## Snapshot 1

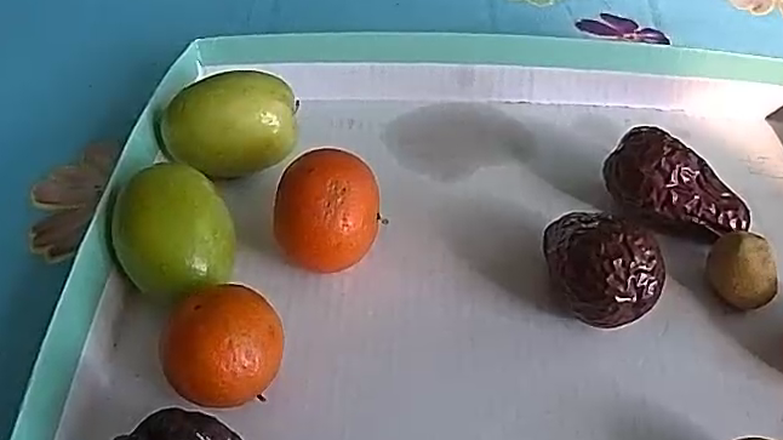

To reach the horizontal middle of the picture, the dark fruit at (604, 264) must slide left.
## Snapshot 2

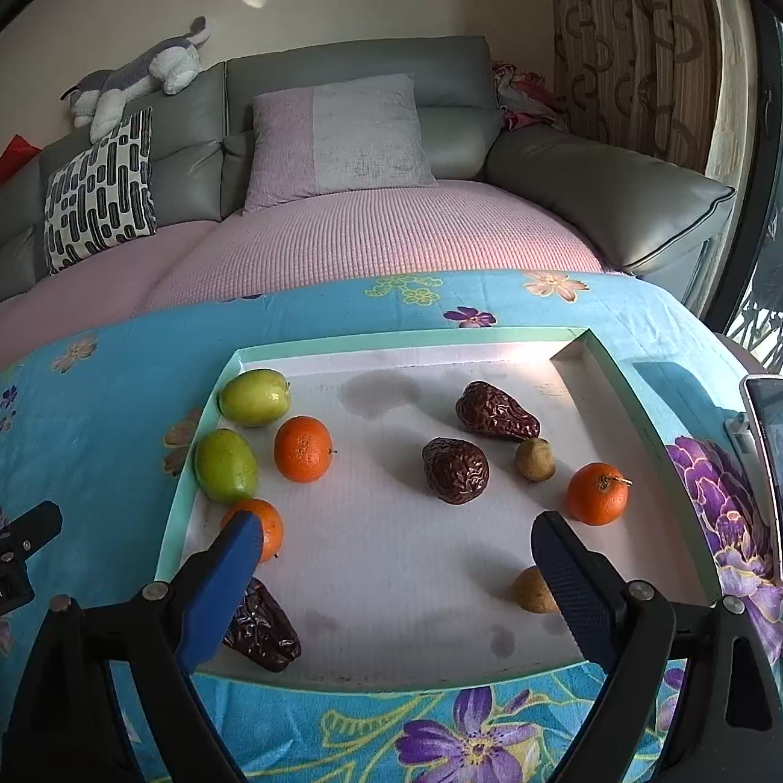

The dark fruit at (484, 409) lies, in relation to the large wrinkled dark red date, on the right side of it in the image.
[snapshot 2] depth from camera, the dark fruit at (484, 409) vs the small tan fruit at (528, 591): farther
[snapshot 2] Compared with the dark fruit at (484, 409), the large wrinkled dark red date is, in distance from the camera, closer.
